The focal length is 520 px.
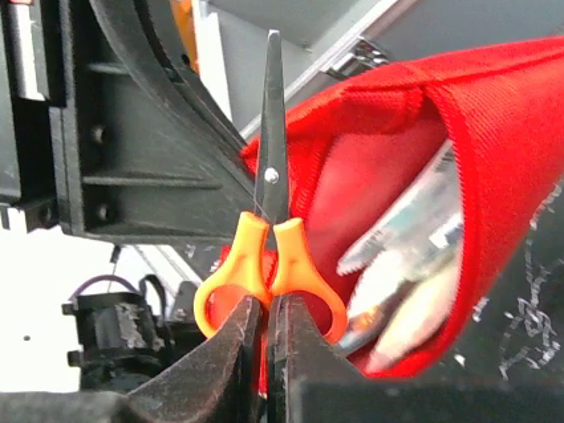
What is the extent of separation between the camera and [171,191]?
0.198 m

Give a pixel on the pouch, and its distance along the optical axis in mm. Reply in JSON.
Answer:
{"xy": [494, 174], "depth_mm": 149}

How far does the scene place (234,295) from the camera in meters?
0.139

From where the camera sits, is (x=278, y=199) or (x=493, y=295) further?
(x=493, y=295)

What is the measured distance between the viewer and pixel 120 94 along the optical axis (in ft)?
0.618

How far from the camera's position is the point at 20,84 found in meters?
0.175

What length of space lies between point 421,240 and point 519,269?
137 mm

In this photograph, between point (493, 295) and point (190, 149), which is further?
point (493, 295)

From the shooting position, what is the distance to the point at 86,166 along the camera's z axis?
18.8 cm

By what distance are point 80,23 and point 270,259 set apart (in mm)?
103

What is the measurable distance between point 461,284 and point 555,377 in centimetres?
16.1

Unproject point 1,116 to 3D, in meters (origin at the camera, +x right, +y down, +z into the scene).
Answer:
(-0.093, -0.031, 0.176)

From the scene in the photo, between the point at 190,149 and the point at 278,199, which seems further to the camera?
the point at 190,149

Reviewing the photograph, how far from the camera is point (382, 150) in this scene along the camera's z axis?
0.615 feet

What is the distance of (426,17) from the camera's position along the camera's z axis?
0.261 meters

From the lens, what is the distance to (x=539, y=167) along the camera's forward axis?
0.164 metres

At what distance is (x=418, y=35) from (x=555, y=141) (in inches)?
4.94

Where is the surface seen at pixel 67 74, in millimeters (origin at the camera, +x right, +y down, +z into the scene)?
(-71, -45, 177)
